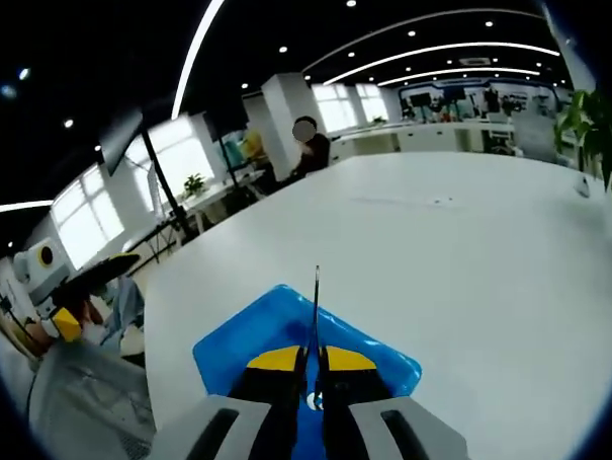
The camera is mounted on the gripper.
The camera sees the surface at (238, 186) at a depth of 1.82 m.
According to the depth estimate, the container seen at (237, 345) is 0.19 m from the camera.
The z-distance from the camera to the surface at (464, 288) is 0.18 m.
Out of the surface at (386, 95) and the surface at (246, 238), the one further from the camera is the surface at (386, 95).
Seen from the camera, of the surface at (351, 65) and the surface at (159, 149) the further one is the surface at (351, 65).
